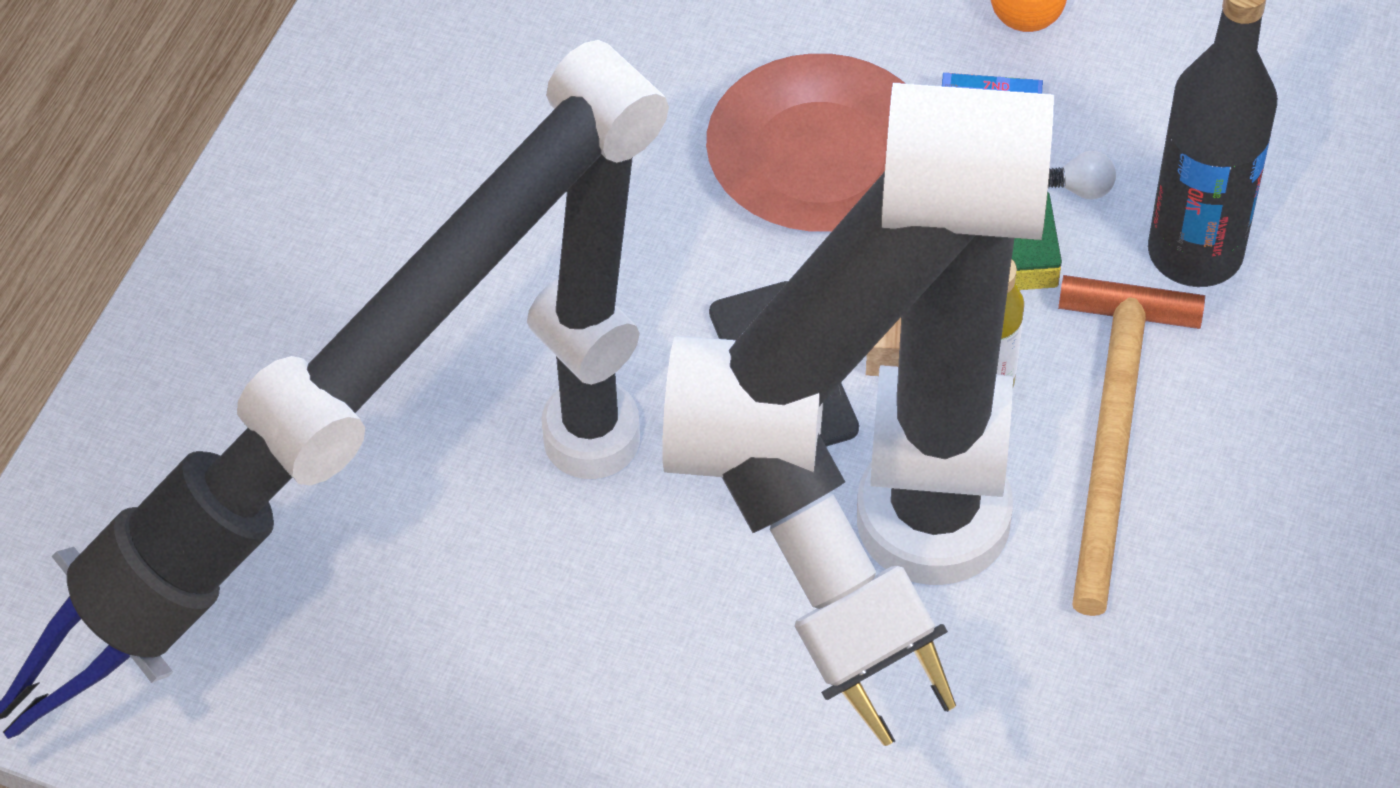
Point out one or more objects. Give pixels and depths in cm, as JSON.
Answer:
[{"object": "bottle", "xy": [1214, 154], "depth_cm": 227.8}, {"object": "hammer", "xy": [1116, 412], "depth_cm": 231.7}]

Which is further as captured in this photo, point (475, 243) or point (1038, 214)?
point (475, 243)

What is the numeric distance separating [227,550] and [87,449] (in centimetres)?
43.3

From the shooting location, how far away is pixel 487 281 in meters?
2.426

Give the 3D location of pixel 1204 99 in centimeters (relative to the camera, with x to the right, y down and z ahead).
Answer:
(36.7, -21.4, 225.2)

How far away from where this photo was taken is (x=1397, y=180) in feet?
8.102

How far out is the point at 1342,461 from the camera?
2320 mm

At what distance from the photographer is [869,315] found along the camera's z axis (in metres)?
1.854

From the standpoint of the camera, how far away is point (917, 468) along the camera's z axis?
85.17 inches

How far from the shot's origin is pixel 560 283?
7.119 ft

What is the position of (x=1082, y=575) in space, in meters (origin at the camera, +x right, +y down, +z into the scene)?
(0.277, 0.131, 2.241)

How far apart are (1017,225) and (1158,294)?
599mm

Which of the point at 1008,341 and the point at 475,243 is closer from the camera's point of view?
the point at 475,243

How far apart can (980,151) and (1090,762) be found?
0.574 m

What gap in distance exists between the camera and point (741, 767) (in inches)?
85.92

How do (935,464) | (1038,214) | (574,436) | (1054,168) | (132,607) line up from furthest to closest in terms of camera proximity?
(1054,168)
(574,436)
(935,464)
(132,607)
(1038,214)

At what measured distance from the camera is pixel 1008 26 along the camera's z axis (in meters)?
2.550

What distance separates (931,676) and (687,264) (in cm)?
59.5
